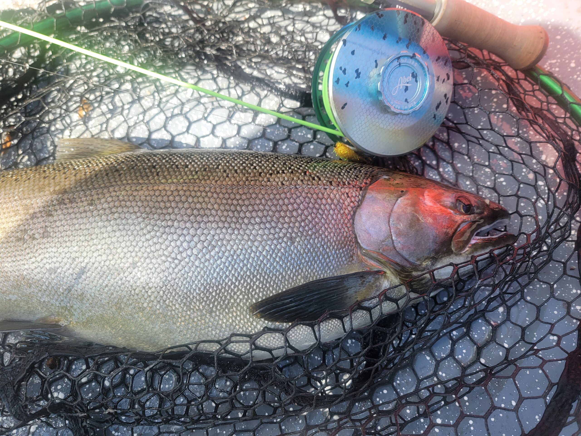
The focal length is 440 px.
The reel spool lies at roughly twelve inches from the camera.
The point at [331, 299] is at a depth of twelve inches.
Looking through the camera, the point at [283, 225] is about twelve inches away.
